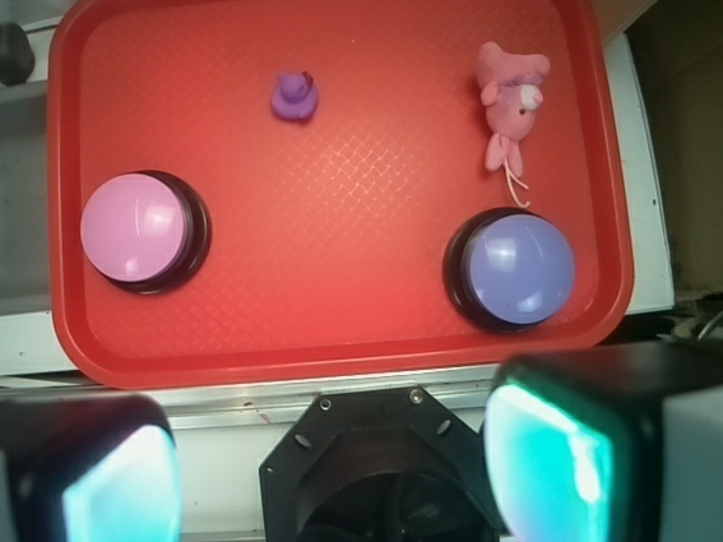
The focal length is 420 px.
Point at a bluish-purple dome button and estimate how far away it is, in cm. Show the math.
Position in the image: (520, 260)
Edge pixels: (444, 269), (574, 269)
Apparent size = 574 - 444 = 130 px
Actual size ~ 8.5 cm
Distance = focal length * actual size / apparent size = 420 * 8.5 / 130 = 27.5 cm
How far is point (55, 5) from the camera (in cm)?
31.3
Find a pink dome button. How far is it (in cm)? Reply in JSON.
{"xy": [135, 225], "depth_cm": 27.0}
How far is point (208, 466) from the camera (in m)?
0.291
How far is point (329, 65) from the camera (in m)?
0.311
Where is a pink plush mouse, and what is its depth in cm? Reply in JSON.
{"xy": [510, 96], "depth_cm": 28.2}
